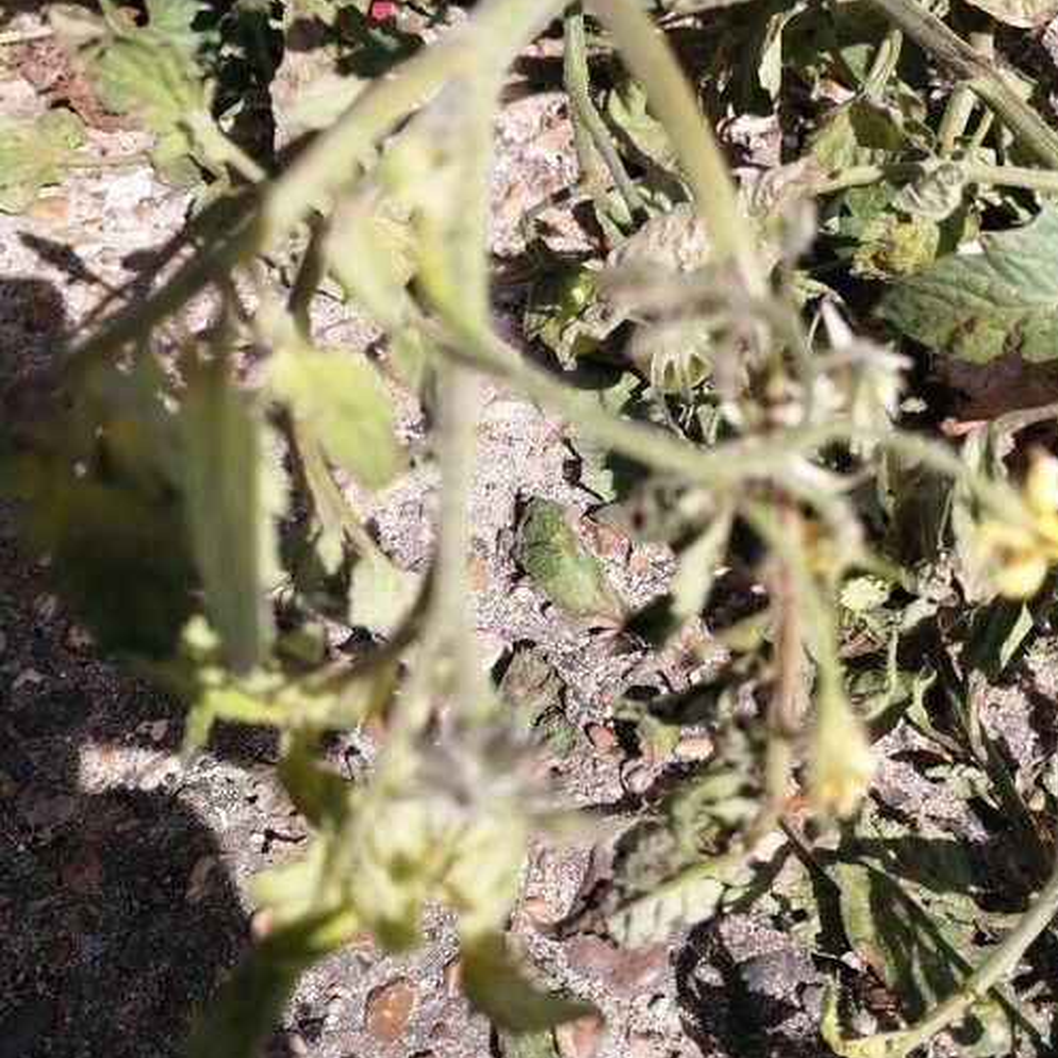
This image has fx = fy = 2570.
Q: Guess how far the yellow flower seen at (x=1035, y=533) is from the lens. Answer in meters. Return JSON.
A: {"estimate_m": 0.381}
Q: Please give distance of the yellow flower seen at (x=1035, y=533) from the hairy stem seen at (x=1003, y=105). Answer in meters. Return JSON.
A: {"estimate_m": 0.187}
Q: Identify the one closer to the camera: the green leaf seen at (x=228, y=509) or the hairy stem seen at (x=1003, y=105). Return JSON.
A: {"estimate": "green leaf"}
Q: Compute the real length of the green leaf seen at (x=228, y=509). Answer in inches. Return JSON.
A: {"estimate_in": 1.7}
